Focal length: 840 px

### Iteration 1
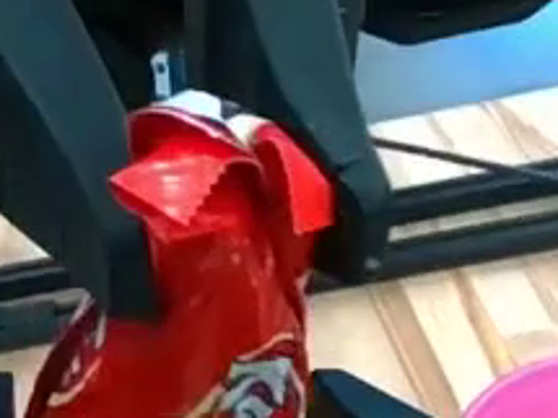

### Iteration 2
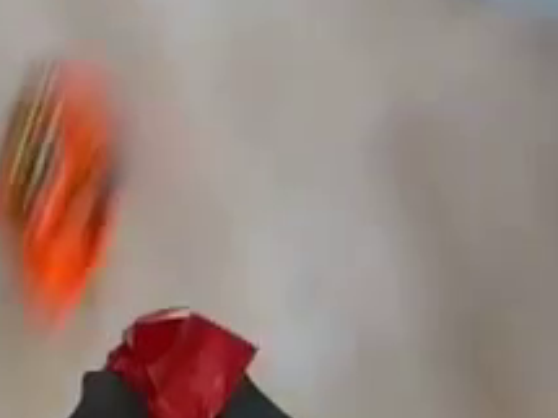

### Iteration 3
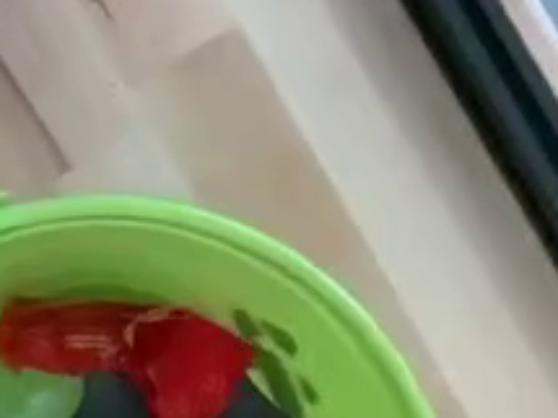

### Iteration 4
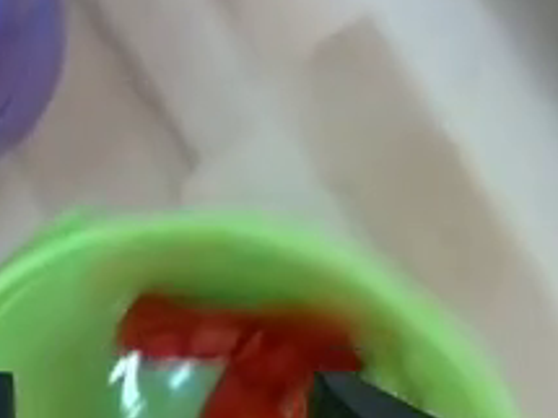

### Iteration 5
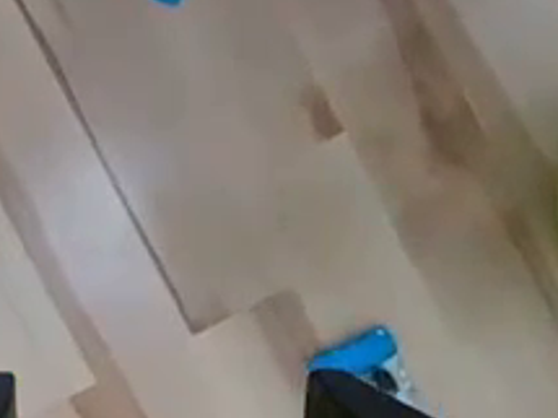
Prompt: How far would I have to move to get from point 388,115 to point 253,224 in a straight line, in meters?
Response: 0.064 m.

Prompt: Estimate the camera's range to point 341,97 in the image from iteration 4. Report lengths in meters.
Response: 0.299 m.

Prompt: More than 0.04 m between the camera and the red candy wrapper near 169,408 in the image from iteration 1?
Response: Yes.

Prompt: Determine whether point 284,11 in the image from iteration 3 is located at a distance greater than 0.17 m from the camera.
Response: Yes.

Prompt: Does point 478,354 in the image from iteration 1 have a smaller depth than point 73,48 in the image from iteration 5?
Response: No.

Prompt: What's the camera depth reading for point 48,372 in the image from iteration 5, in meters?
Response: 0.333 m.

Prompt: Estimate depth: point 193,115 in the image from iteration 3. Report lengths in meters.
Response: 0.293 m.

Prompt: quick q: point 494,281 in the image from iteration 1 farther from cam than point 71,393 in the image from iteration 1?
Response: Yes.

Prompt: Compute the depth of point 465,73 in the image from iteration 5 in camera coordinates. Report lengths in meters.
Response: 0.337 m.

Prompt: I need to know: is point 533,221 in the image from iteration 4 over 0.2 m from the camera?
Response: Yes.

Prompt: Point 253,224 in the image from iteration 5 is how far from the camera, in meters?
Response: 0.335 m.

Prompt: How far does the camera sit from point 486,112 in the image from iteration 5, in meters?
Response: 0.338 m.

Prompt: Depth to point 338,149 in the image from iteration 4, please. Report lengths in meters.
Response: 0.298 m.

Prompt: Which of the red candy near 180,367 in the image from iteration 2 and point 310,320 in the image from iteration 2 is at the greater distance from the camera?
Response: Point 310,320 in the image from iteration 2.

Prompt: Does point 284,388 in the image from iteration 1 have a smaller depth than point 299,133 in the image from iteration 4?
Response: Yes.

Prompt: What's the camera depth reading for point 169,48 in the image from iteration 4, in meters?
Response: 0.302 m.

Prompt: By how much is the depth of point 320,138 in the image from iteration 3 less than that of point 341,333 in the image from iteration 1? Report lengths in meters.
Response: 0.286 m.

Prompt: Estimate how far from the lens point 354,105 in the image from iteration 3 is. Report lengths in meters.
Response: 0.305 m.

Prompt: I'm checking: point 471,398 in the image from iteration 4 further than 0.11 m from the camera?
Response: Yes.

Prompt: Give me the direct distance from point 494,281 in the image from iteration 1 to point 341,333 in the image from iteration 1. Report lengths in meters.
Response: 0.113 m.

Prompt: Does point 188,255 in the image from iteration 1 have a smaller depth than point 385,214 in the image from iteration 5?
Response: Yes.

